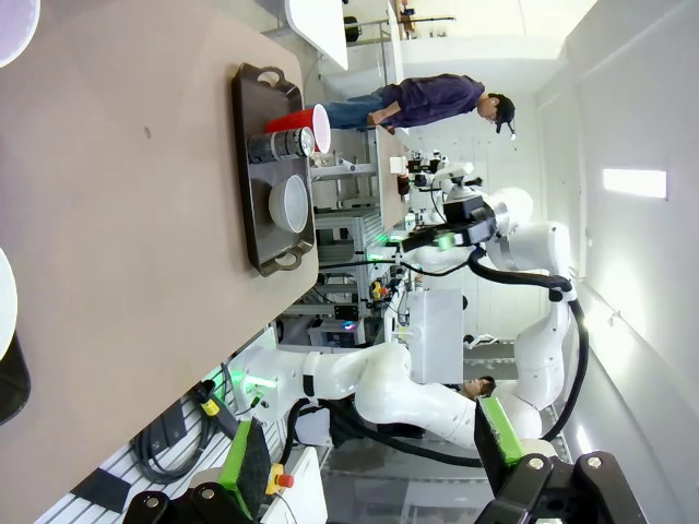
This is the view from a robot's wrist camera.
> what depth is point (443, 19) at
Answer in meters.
Roughly 3.291 m.
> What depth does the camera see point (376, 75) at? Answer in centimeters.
Depth: 337.2 cm.
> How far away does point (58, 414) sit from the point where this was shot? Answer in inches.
The camera is 11.7 in from point (58, 414).
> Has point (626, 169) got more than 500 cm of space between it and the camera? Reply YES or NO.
NO
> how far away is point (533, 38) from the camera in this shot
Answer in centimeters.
It's roughly 320.9 cm from the lens.
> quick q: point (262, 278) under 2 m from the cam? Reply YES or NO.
YES
